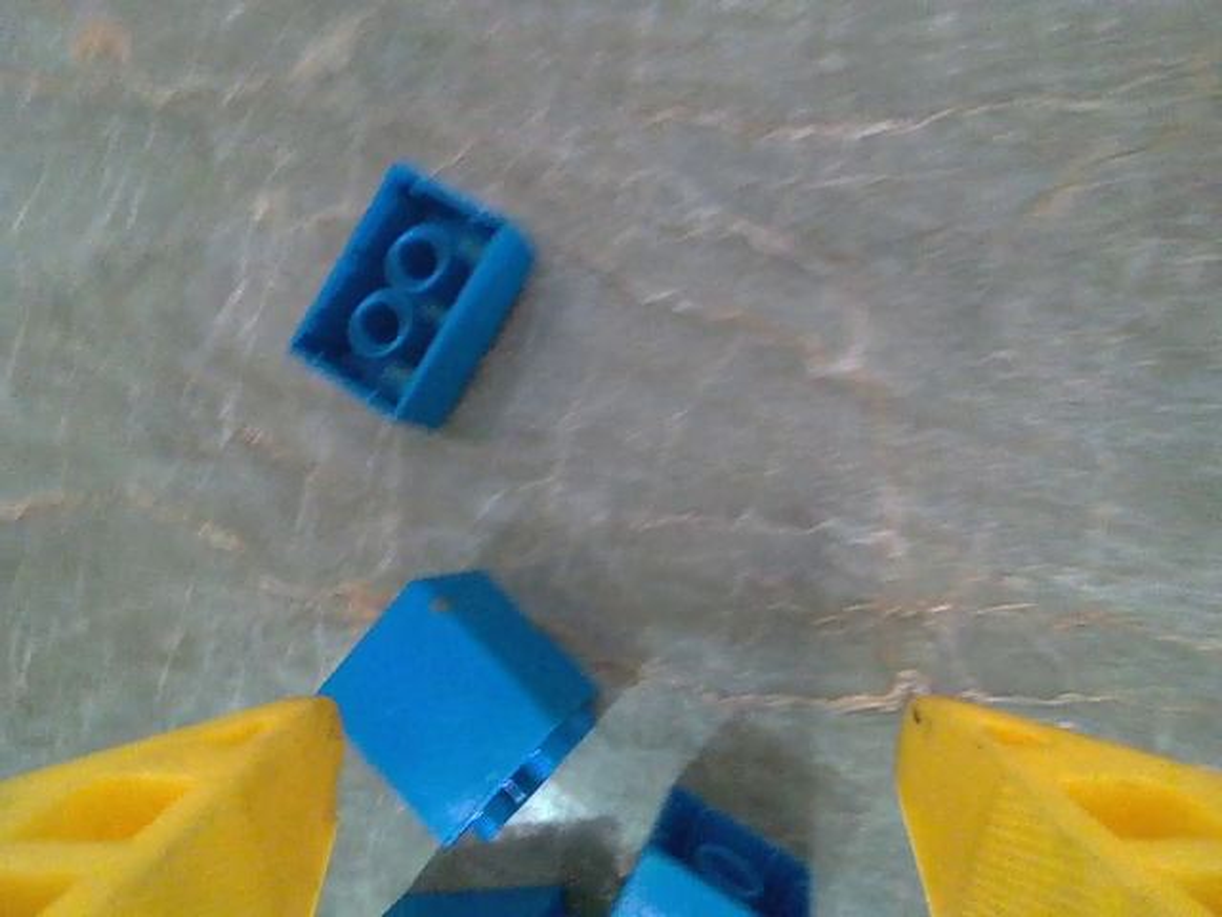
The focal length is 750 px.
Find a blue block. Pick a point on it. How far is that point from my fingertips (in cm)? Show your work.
Where the fingertips would meet: at (621, 733), depth ≈ 9.3 cm
Blue block: at (426, 281), depth ≈ 15.8 cm
Forward = object depth - fingertip depth = 15.8 - 9.3 = 6.5 cm
Right of the fingertips ≈ -4.1 cm
Down from the fingertips ≈ -7.1 cm
Total distance = √(forward² + right² + down²) = √(6.5² + (-4.1)² + (-7.1)²) = 10.5 cm
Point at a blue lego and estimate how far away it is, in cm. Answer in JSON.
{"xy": [701, 868], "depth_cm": 13.3}
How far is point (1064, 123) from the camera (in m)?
0.153
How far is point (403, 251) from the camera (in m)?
0.161
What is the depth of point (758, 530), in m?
0.159
